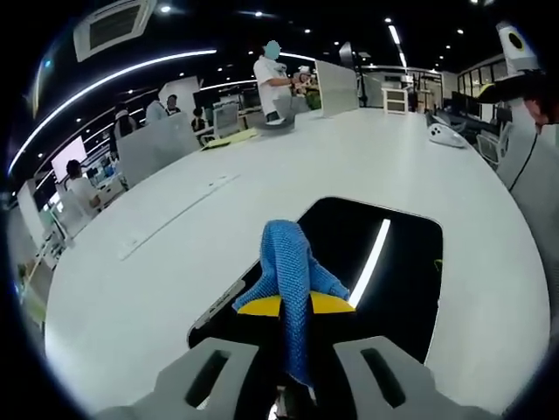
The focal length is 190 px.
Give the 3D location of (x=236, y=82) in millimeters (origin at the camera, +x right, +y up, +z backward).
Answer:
(-1722, 4183, -4614)

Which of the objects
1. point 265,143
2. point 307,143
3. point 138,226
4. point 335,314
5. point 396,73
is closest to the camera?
point 335,314

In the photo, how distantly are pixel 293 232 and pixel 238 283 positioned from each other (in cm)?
6.7

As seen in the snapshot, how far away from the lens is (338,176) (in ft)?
0.958

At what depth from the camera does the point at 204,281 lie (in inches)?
6.30

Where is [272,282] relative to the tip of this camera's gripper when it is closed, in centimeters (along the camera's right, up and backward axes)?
(-1.0, 0.4, 0.4)

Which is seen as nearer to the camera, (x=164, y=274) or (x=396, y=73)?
(x=164, y=274)

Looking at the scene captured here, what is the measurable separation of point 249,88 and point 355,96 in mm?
5083

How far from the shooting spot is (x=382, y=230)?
171 millimetres

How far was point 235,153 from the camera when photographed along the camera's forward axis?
1.807ft

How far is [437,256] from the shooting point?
5.00 inches

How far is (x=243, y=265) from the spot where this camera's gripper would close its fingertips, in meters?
0.064

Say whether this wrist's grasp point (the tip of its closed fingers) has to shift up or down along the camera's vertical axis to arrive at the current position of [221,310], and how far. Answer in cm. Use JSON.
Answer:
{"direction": "down", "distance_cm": 2.7}

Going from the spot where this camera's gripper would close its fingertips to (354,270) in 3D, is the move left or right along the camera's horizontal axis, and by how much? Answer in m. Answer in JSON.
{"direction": "right", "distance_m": 0.055}

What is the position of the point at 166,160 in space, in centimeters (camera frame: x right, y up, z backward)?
(-65.1, 28.1, -78.2)

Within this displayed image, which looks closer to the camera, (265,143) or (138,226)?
(138,226)

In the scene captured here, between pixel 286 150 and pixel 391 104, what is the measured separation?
109.8 centimetres

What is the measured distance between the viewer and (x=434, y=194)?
20.8 centimetres

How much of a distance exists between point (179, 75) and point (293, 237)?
242.06 inches

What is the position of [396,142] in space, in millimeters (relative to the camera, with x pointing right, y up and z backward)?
(294, 200, -425)

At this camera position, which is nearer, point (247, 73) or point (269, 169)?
point (269, 169)

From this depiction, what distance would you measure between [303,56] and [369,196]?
645.7cm

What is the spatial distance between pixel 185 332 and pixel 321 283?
0.403 feet

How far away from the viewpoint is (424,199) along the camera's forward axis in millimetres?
204

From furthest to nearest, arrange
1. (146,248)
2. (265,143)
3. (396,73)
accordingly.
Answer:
1. (396,73)
2. (265,143)
3. (146,248)

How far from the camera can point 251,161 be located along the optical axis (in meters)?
0.437

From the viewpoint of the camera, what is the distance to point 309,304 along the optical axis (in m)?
0.095
